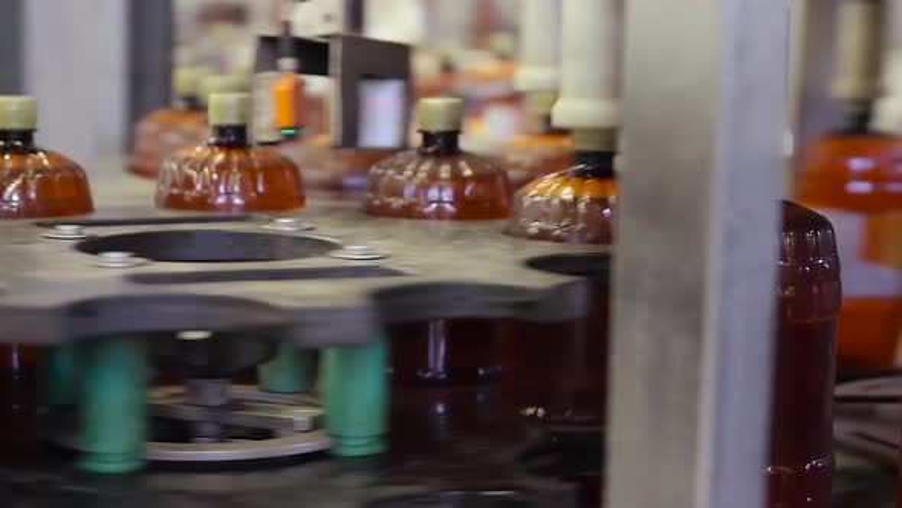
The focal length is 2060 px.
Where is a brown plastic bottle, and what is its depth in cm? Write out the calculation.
Pixel: (441, 346)
Endpoints: (438, 98), (441, 450)
Apparent size = √((441 - 438)² + (450 - 98)²) = 352 px
Real size ≈ 23.6 cm
Distance from the camera = focal length × real size / apparent size = 2060 × 23.6 / 352 = 138.1 cm
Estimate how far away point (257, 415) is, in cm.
123.0
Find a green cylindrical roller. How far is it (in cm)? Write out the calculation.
Pixel: (113, 404)
Endpoints: (110, 472), (116, 337)
Apparent size = √((116 - 110)² + (472 - 337)²) = 135 px
Real size ≈ 7.4 cm
Distance from the camera = focal length × real size / apparent size = 2060 × 7.4 / 135 = 112.9 cm
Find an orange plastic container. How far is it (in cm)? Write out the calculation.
Pixel: (230, 169)
Endpoints: (164, 164), (300, 173)
Apparent size = √((300 - 164)² + (173 - 164)²) = 136 px
Real size ≈ 10.1 cm
Distance from the camera = focal length × real size / apparent size = 2060 × 10.1 / 136 = 153.0 cm
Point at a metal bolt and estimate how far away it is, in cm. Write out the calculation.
Pixel: (358, 253)
Endpoints: (329, 254), (387, 254)
Apparent size = 387 - 329 = 58 px
Real size ≈ 3.4 cm
Distance from the camera = focal length × real size / apparent size = 2060 × 3.4 / 58 = 120.8 cm
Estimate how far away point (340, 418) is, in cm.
117.9
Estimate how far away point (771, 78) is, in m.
0.97
